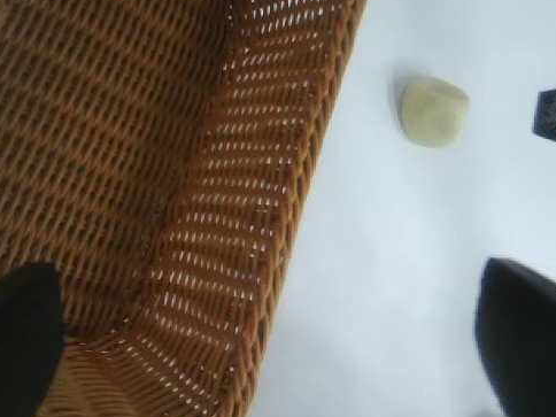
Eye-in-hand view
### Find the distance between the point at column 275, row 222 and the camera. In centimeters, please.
28.8 cm

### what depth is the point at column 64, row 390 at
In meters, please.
0.246 m

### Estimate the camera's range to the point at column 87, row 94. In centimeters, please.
30.4 cm

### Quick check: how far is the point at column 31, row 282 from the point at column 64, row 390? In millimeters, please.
155 mm

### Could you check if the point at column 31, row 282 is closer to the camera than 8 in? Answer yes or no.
Yes

